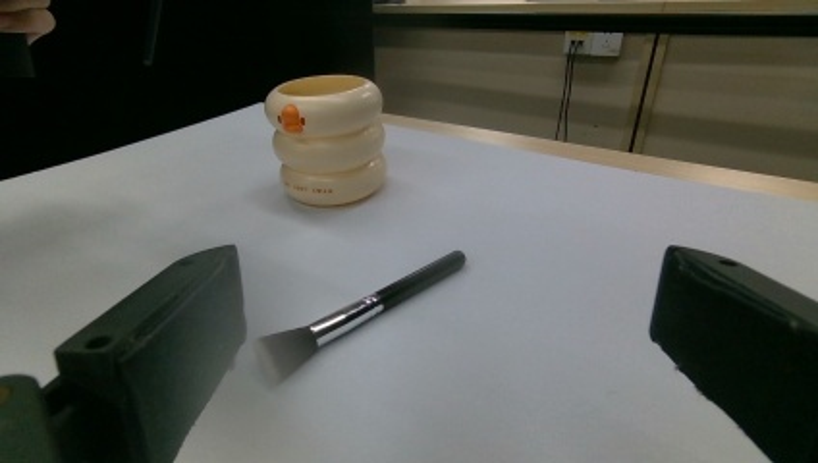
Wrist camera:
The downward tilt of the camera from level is 32°.
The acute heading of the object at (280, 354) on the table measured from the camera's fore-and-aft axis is 56°.
